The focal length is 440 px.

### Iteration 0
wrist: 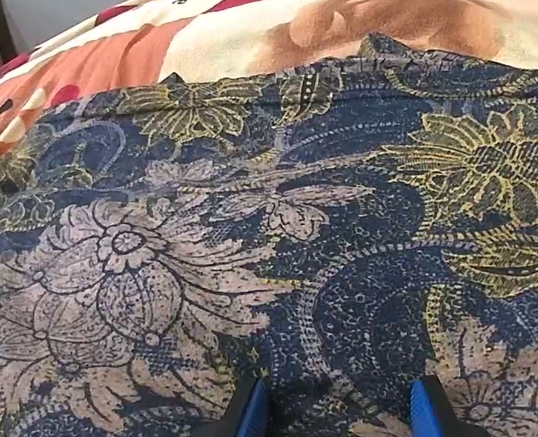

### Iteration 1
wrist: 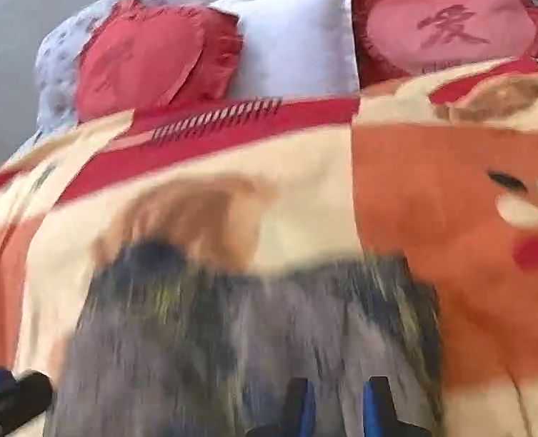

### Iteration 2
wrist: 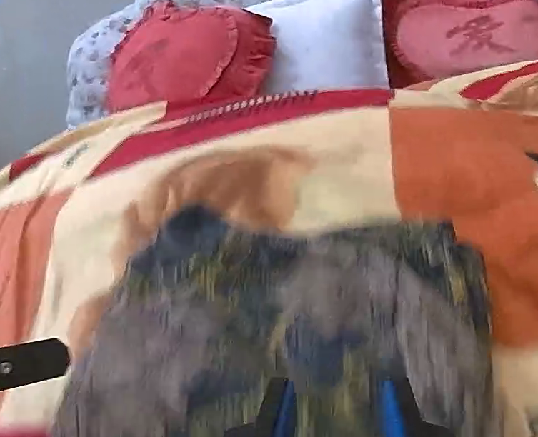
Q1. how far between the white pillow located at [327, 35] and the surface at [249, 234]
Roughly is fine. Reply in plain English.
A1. Straight-line distance, the white pillow located at [327, 35] to the surface at [249, 234]: 626 mm.

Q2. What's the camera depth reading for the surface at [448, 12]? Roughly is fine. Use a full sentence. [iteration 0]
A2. The distance between the lens and the surface at [448, 12] is 239 mm.

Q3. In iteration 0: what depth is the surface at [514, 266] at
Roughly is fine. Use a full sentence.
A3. Seen from the camera, the surface at [514, 266] lies at a depth of 123 mm.

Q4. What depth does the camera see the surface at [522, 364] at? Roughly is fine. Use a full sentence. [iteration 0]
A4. The camera is separated from the surface at [522, 364] by 98 mm.

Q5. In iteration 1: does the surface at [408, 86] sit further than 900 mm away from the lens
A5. Nope.

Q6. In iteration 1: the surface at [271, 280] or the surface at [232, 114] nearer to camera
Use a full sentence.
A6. Between the surface at [271, 280] and the surface at [232, 114], the one closer to the camera is the surface at [271, 280].

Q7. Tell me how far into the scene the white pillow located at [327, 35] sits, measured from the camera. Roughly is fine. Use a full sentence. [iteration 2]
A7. From the look of it, the white pillow located at [327, 35] is 769 mm from the camera.

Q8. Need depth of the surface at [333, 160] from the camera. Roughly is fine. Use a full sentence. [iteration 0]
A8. Measured from the camera, the surface at [333, 160] is 188 mm away.

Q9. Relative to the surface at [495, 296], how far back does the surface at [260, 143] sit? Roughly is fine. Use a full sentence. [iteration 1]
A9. Compared with the surface at [495, 296], the surface at [260, 143] is farther from the lens by 129 mm.

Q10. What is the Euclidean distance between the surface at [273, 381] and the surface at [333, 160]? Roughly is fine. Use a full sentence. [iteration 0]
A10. The distance from the surface at [273, 381] to the surface at [333, 160] is 105 mm.

